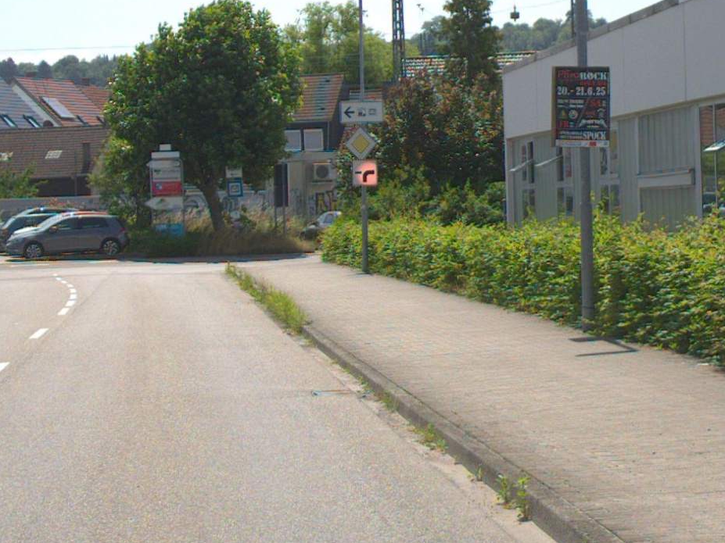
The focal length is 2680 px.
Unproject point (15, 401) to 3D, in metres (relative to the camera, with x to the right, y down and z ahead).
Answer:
(-2.86, 1.06, 22.04)

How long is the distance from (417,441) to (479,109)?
56.9 m

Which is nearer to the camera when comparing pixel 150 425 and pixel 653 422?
pixel 653 422

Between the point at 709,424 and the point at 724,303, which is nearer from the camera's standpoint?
the point at 709,424

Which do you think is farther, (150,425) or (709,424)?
(150,425)

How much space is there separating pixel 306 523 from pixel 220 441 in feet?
15.9

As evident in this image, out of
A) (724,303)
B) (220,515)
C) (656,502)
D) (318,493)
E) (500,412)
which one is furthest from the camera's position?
(724,303)

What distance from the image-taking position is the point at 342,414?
2060 cm

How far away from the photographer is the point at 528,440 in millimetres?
16454

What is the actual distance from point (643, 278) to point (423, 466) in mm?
11978

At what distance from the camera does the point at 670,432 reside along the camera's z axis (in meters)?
16.6

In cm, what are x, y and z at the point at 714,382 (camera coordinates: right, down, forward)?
(269, 84, 2051)

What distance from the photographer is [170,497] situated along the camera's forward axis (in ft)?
47.5

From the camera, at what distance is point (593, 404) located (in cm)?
1901

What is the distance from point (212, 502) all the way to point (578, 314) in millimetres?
18211

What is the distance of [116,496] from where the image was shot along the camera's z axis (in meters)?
14.5

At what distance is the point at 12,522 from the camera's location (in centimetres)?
1329

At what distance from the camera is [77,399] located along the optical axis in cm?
2227

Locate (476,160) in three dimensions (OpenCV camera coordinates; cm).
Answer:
(316, -306, 7414)

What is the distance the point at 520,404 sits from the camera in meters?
19.4

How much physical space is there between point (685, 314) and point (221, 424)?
7382mm

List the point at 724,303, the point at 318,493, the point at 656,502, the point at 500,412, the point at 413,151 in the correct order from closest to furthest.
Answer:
the point at 656,502
the point at 318,493
the point at 500,412
the point at 724,303
the point at 413,151

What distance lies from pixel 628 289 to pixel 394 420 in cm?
931
